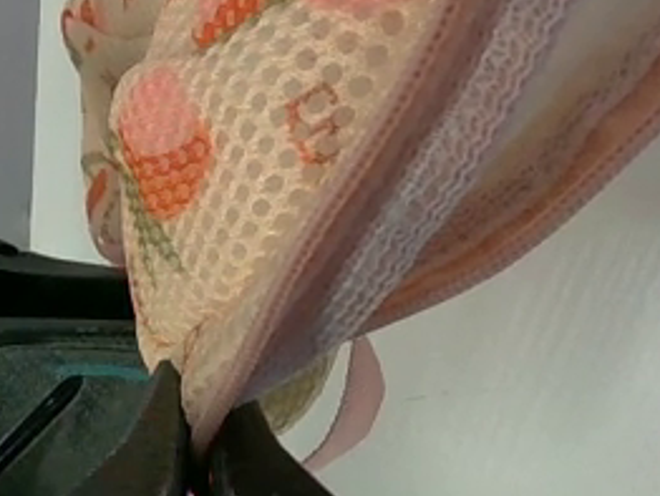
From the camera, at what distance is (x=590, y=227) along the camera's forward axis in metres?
0.260

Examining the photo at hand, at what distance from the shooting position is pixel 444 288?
0.155 metres

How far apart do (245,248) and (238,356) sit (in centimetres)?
1.4

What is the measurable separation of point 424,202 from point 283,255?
1.8 cm

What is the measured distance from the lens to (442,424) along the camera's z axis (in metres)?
0.317

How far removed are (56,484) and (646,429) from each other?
15.3cm

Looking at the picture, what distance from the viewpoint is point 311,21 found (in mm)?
121

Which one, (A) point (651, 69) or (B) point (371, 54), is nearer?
(B) point (371, 54)

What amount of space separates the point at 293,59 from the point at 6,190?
0.474 meters

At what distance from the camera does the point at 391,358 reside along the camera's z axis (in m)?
0.326

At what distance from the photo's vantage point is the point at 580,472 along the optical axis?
0.281 metres

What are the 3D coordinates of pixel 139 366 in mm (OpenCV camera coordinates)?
(-34, 21, 174)

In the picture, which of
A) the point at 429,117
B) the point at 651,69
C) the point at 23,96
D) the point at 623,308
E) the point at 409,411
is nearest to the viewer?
the point at 429,117

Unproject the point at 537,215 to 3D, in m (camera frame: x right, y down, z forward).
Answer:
(0.032, -0.005, 0.158)

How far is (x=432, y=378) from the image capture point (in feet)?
1.032

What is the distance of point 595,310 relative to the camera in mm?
265

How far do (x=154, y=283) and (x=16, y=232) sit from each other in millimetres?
468

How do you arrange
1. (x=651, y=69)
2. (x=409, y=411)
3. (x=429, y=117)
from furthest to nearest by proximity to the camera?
(x=409, y=411) > (x=651, y=69) > (x=429, y=117)

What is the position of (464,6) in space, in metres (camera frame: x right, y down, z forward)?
(0.015, -0.027, 0.111)

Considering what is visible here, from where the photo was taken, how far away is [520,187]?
0.506 feet

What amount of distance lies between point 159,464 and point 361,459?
0.840 feet

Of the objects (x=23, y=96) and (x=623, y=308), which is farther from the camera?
(x=23, y=96)
